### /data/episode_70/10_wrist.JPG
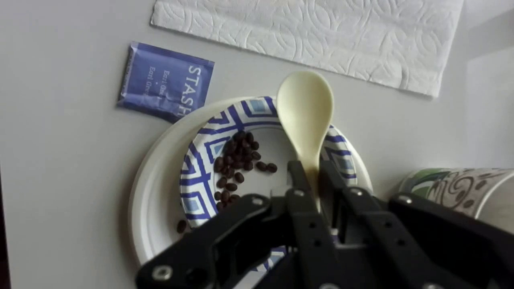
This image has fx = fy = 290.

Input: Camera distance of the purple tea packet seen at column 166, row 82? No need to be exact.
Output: ~270mm.
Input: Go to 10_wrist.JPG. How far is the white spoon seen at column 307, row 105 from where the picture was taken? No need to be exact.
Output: ~183mm.
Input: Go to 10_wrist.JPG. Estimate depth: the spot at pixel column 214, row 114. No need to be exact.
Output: ~263mm.
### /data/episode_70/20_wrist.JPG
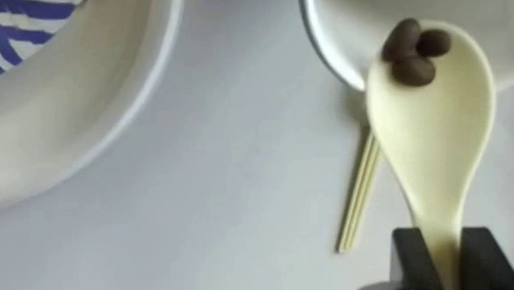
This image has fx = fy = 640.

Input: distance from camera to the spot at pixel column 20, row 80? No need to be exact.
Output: ~274mm.
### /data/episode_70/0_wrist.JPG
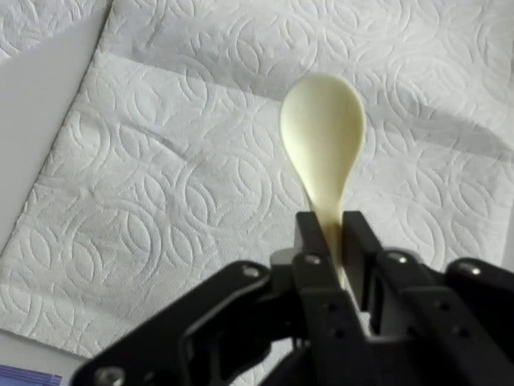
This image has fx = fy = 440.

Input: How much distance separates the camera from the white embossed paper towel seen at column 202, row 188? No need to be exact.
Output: ~259mm.
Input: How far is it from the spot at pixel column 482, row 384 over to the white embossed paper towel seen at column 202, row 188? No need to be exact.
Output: ~201mm.
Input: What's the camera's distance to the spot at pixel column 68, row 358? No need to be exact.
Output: ~238mm.
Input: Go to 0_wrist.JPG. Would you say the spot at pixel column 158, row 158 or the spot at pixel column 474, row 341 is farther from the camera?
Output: The spot at pixel column 158, row 158.
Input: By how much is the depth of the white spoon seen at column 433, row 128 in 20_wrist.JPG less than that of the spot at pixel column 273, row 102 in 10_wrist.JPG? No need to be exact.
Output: 69mm.
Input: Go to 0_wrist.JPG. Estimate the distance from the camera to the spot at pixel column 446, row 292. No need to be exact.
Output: ~104mm.
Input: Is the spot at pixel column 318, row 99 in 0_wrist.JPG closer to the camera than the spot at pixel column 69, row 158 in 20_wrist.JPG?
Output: Yes.
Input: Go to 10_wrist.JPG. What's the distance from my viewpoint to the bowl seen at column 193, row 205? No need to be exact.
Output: ~250mm.
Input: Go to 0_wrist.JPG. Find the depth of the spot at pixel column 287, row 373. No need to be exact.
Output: ~88mm.
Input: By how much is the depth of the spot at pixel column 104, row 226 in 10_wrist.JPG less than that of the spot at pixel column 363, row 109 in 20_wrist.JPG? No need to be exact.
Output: 52mm.
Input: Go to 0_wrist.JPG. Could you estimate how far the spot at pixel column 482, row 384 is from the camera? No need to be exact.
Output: ~74mm.
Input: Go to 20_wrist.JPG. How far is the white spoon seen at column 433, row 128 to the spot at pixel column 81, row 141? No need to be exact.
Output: ~165mm.
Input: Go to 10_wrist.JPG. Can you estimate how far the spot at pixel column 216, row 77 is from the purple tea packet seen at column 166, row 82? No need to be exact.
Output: ~46mm.
